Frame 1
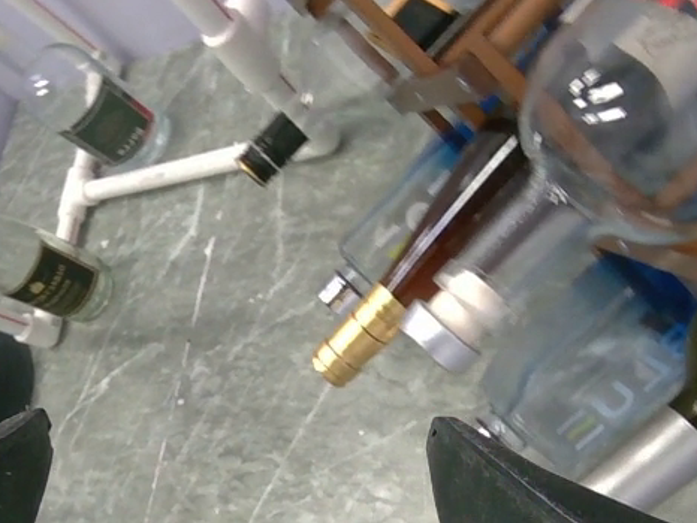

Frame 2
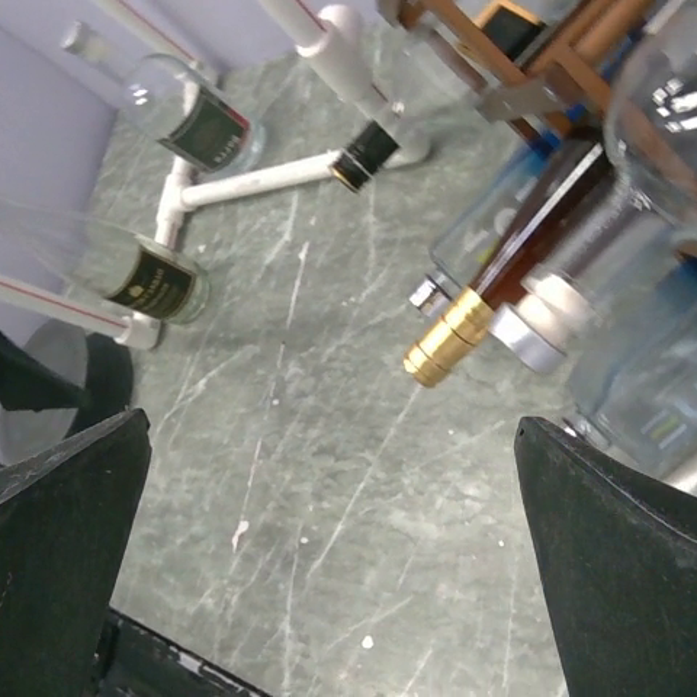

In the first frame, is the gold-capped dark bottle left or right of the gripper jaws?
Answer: right
